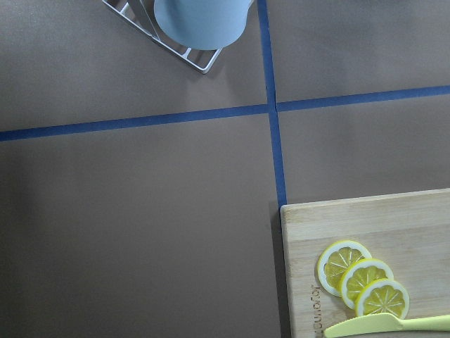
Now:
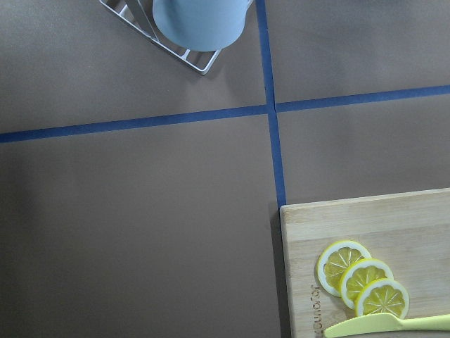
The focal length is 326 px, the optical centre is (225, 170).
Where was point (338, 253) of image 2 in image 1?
[338, 253]
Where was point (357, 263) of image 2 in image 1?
[357, 262]
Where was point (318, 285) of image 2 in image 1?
[318, 285]
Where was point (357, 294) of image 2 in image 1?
[357, 294]
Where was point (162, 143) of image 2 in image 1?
[162, 142]
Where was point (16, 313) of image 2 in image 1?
[15, 311]
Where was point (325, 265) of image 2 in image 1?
[325, 265]
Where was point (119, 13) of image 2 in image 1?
[120, 11]
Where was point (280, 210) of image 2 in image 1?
[280, 209]
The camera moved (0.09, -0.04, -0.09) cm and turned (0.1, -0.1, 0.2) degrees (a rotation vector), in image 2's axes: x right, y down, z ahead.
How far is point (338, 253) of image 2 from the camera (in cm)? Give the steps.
Same point in image 1: (338, 253)
Lens distortion: small
Without the rotation = (338, 253) rotated by (-0.1, 0.1, -0.2) degrees = (339, 253)
Disparity in x = 339 - 338 = 1 px, too small to triangulate
Estimated depth ≈ 34.1 cm
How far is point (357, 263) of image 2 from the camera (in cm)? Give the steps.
Same point in image 1: (357, 262)
Lens distortion: small
Without the rotation = (357, 262) rotated by (-0.1, 0.1, -0.2) degrees = (358, 262)
Disparity in x = 358 - 357 = 1 px, too small to triangulate
Estimated depth ≈ 33.9 cm
